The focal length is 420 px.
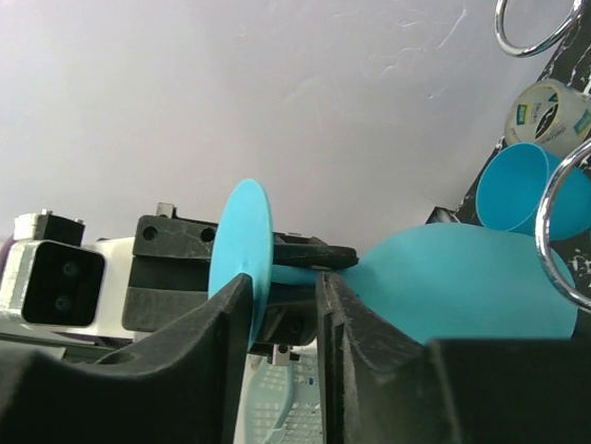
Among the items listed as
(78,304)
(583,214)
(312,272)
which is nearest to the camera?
(312,272)

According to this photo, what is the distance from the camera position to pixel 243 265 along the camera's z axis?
159mm

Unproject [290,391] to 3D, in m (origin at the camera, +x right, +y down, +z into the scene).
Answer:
(-0.010, 0.322, 0.778)

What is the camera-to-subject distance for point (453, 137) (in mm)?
668

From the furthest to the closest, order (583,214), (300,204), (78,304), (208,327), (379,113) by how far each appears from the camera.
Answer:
1. (300,204)
2. (379,113)
3. (583,214)
4. (78,304)
5. (208,327)

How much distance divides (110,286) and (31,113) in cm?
48.4

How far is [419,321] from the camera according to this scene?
16.2 centimetres

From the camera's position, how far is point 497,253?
0.17 meters

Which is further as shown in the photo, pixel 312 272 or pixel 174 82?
pixel 174 82

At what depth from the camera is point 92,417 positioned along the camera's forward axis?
4.2 centimetres

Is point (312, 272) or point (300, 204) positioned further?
point (300, 204)

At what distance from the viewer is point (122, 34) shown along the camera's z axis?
547 millimetres

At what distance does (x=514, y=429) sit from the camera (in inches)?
1.16

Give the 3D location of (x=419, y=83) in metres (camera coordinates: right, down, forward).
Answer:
(0.186, -0.206, 0.617)

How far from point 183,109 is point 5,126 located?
9.85 inches

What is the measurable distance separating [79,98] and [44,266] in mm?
460

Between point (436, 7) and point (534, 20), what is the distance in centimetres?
14.8

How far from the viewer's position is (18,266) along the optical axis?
0.20 m

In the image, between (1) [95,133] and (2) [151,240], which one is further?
(1) [95,133]

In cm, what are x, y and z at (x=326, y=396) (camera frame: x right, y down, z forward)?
(0.8, 4.3, 10.0)

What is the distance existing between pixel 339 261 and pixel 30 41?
571mm

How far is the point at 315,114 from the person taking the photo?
626 millimetres

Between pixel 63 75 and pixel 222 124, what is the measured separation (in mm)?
219
